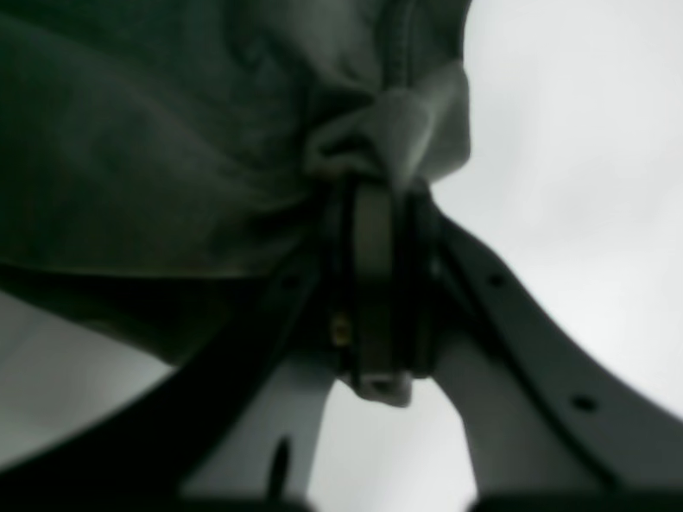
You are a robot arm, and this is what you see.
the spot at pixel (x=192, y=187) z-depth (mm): 132
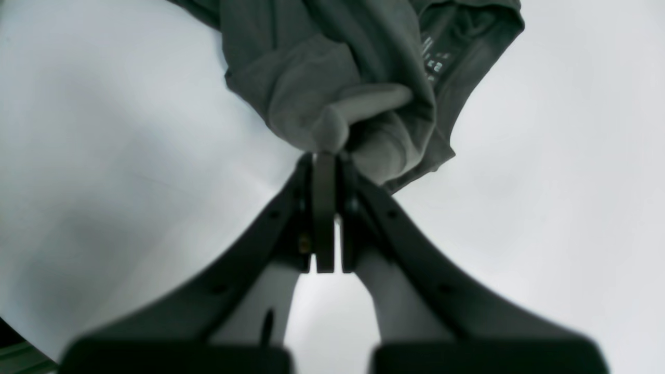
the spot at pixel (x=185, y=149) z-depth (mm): 248
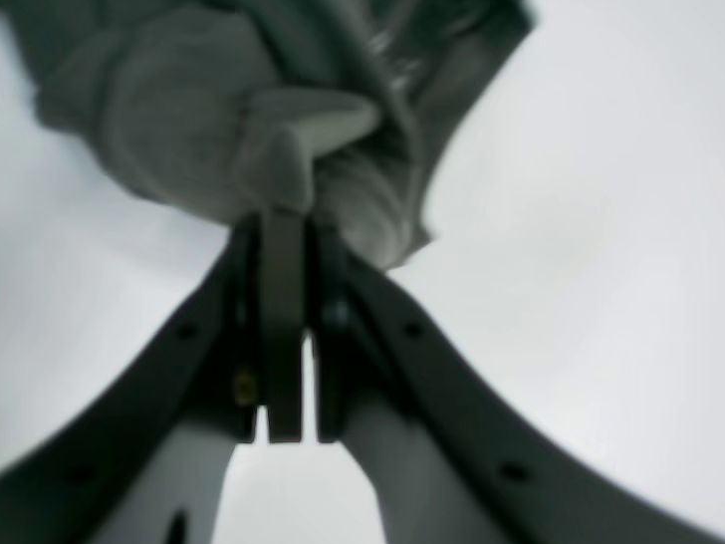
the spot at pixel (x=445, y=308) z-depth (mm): 290
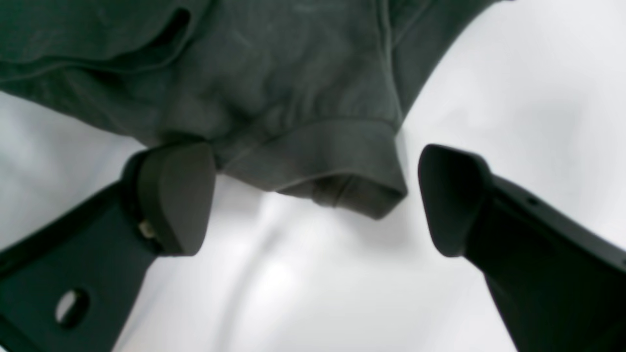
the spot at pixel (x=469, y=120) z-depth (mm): 175
